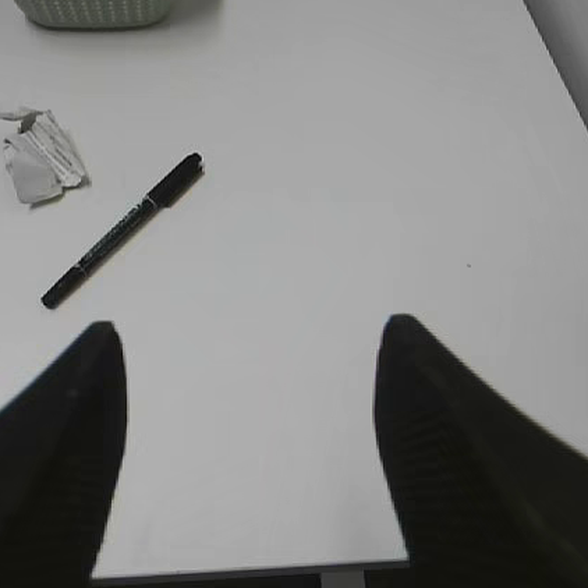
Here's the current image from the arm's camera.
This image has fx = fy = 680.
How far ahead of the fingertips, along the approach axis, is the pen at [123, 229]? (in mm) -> 276 millimetres.
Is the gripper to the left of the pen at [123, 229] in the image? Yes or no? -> No
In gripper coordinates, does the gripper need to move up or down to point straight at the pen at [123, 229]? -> Down.
